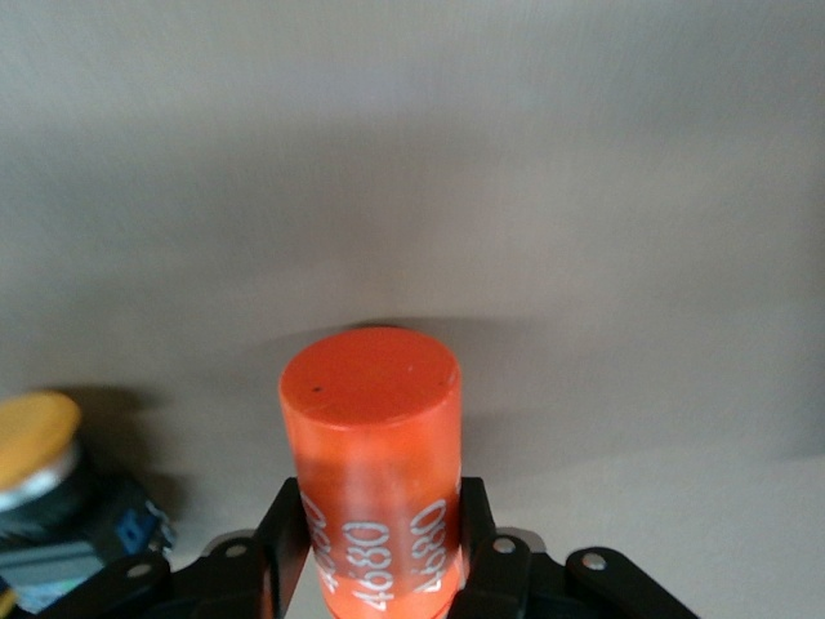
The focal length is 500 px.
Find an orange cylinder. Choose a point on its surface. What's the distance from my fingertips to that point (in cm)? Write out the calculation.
Where the fingertips would meet: pixel (385, 504), depth: about 16.4 cm
Orange cylinder: pixel (370, 396), depth: about 11.8 cm
Forward = object depth - fingertip depth = 11.8 - 16.4 = -4.6 cm
Right of the fingertips: about -0.1 cm
Down from the fingertips: about -4.3 cm
Total distance = sqrt(forward^2 + right^2 + down^2) = sqrt((-4.6)^2 + (-0.1)^2 + (-4.3)^2) = 6.3 cm
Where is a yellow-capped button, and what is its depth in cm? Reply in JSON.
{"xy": [39, 422], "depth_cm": 14.5}
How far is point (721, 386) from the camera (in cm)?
16.8
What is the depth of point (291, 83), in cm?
12.2
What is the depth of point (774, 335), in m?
0.160
